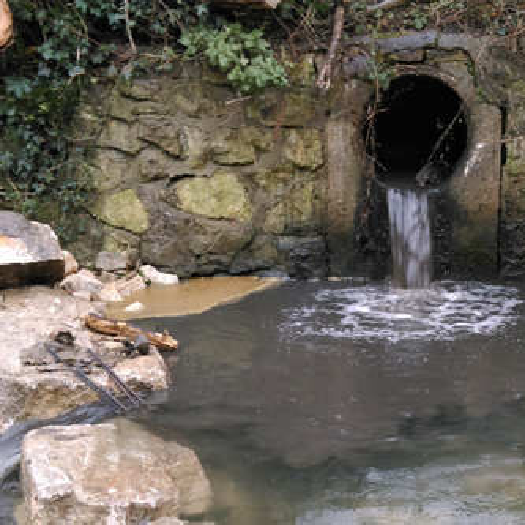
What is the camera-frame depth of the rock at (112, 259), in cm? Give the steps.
Edges: (96, 259), (130, 263)
Real size across the line of sight ~ 31.0 cm
Apparent size = sqrt((130 - 96)**2 + (263 - 259)**2) = 34 px
Focal length ~ 660 px
Distance = focal length * real size / apparent size = 660 * 31.0 / 34 = 601.8 cm
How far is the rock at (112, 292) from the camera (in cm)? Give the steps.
Edges: (99, 297), (123, 297)
Real size across the line of sight ~ 19.7 cm
Apparent size = 123 - 99 = 24 px
Distance = focal length * real size / apparent size = 660 * 19.7 / 24 = 541.8 cm
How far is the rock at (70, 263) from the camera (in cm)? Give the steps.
Edges: (64, 249), (66, 276)
Real size across the line of sight ~ 22.9 cm
Apparent size = sqrt((66 - 64)**2 + (276 - 249)**2) = 27 px
Distance = focal length * real size / apparent size = 660 * 22.9 / 27 = 559.8 cm
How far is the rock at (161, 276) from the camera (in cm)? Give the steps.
Edges: (139, 268), (178, 282)
Real size across the line of sight ~ 37.5 cm
Apparent size = sqrt((178 - 139)**2 + (282 - 268)**2) = 41 px
Distance = focal length * real size / apparent size = 660 * 37.5 / 41 = 603.7 cm
